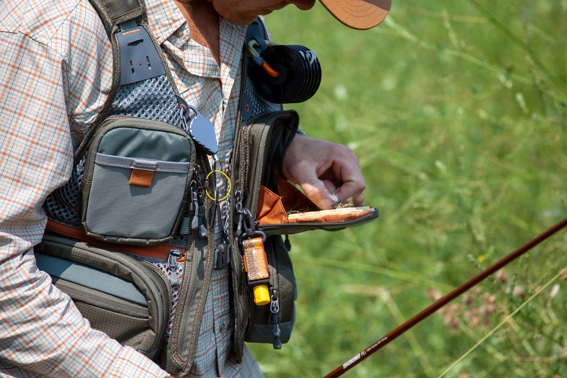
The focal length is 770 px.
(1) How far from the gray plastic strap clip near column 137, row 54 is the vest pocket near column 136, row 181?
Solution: My estimate is 14.7 cm.
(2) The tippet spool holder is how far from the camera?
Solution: The camera is 107.4 cm from the tippet spool holder.
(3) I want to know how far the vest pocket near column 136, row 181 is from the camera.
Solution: It's roughly 90.3 cm from the lens.
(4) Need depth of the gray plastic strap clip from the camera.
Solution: Maybe 88.9 cm.
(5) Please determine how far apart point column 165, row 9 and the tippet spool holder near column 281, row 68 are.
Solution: roughly 21.1 cm
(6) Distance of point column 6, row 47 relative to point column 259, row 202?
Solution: Around 39.6 cm.
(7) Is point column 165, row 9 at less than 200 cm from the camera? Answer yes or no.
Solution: Yes
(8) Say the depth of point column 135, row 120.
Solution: About 88.9 cm.
